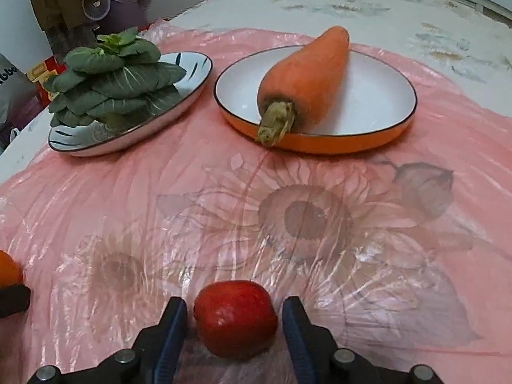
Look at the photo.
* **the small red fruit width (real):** 3.3 centimeters
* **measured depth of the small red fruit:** 9.9 centimeters
